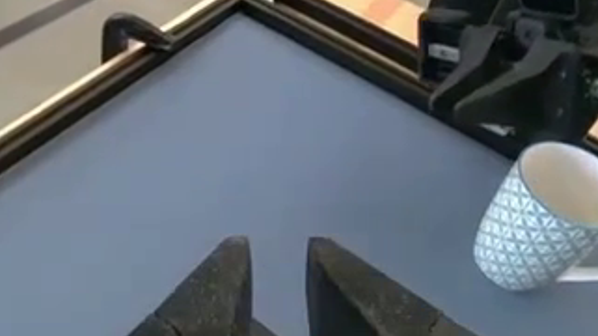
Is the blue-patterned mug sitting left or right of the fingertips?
right
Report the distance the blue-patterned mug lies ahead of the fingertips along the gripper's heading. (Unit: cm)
approx. 29.0 centimeters
